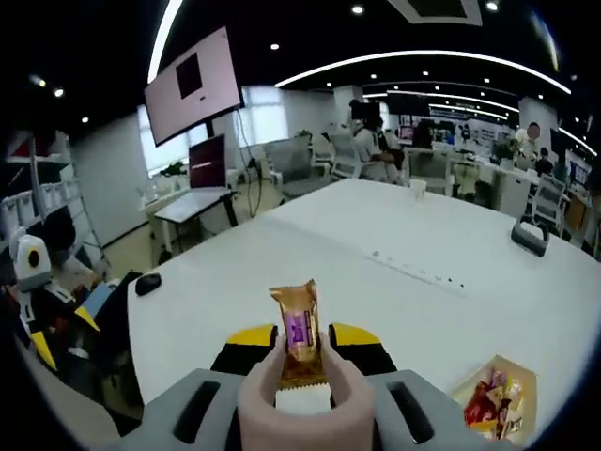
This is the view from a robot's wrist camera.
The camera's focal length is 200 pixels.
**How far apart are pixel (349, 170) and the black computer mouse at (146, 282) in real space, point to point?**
Around 211.9cm

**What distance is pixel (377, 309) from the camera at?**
Around 32.5cm

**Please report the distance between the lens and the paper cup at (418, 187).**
Around 70.3cm

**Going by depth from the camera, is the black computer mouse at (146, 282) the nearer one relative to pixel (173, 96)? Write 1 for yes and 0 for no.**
1

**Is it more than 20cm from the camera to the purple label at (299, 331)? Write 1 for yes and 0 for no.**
0

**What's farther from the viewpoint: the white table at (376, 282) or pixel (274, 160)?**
Pixel (274, 160)

